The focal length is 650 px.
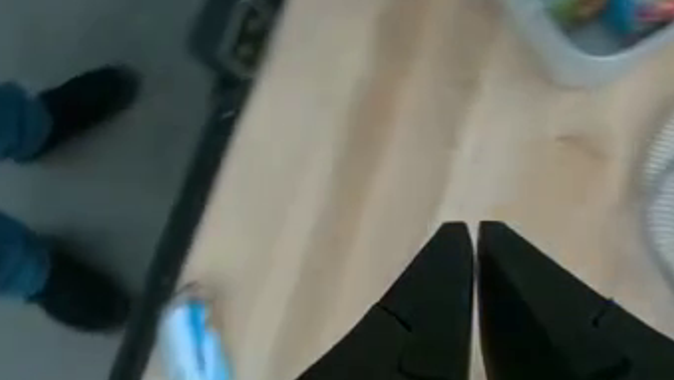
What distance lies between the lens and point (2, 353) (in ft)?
4.430

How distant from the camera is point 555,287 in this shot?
78 mm

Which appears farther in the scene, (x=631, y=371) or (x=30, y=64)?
(x=30, y=64)

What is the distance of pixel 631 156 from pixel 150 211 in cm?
110.3

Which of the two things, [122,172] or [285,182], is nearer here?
[285,182]

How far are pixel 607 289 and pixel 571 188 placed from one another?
0.063 m

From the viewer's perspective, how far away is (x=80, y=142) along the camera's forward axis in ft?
4.568

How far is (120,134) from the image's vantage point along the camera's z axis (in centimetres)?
137.7

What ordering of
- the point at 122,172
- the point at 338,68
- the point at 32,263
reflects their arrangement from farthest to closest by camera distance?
1. the point at 122,172
2. the point at 32,263
3. the point at 338,68

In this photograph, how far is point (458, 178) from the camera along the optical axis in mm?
396

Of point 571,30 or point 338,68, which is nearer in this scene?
point 571,30

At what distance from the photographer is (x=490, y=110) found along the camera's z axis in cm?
39.8

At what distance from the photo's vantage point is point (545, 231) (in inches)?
14.97

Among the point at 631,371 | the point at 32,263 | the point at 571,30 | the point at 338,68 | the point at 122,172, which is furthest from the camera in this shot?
the point at 122,172

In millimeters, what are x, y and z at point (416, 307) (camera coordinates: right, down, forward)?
(9, 13, 75)

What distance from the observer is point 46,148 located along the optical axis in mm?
1394

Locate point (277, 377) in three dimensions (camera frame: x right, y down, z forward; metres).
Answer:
(-0.034, 0.110, 0.400)

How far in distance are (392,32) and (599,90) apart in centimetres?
13.8

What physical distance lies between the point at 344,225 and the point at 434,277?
1.063ft

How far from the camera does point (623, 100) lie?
382 millimetres

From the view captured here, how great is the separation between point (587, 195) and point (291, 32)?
21.8 cm

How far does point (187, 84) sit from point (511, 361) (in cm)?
134.5

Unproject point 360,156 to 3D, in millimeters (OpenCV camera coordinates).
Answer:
(16, -22, 410)
